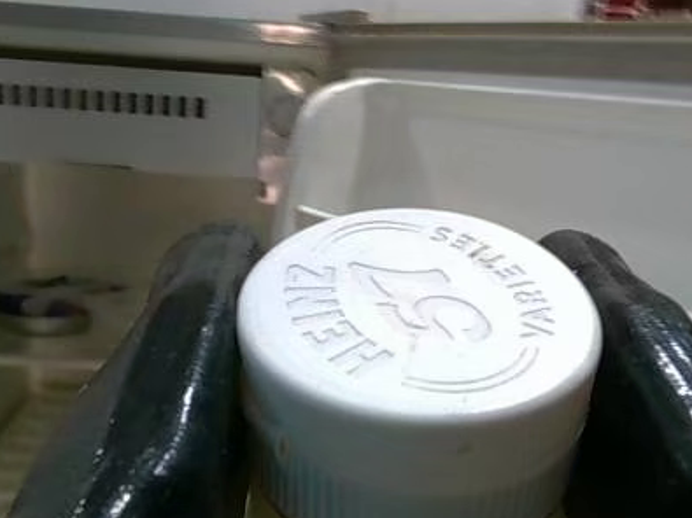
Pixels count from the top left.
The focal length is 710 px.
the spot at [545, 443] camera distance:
65 mm.
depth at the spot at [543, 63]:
381 mm.
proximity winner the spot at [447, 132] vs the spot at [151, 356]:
The spot at [151, 356].
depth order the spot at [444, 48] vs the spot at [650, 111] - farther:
The spot at [444, 48].
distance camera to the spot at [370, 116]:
451 mm.
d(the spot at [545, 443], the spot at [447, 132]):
382 mm.
